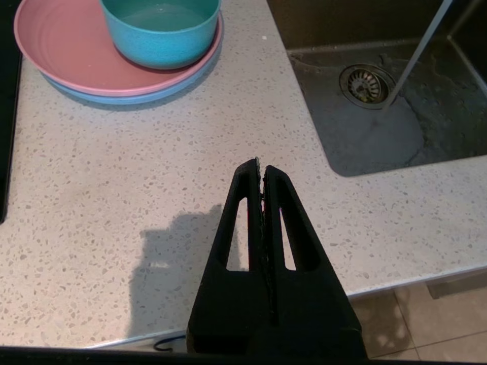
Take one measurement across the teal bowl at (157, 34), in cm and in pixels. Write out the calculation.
Physical span ≈ 9.6 cm
Endpoints: (110, 34), (214, 34)
Span in the image = 214 − 110 = 104 px
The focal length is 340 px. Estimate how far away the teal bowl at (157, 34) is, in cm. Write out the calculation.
Depth = focal length × physical span ÷ span in the image = 340 × 9.6 ÷ 104 = 31.4 cm
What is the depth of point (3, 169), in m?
0.292
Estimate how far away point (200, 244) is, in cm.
27.9
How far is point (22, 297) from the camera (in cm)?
25.1
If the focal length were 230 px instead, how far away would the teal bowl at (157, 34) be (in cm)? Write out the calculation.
Depth = focal length × physical span ÷ span in the image = 230 × 9.6 ÷ 104 = 21.2 cm
